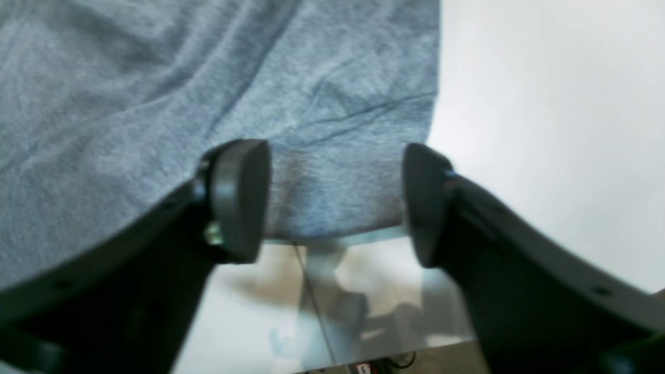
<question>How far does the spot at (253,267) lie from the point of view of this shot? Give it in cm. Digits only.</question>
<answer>18.0</answer>
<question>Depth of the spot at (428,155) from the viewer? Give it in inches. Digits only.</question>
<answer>3.7</answer>
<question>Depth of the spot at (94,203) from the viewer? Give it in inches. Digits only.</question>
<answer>8.2</answer>
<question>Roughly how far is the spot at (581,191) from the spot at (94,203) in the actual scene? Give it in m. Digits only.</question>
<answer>0.306</answer>
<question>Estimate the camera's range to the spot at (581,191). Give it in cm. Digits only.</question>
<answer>13.7</answer>
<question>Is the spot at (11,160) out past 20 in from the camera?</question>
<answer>No</answer>
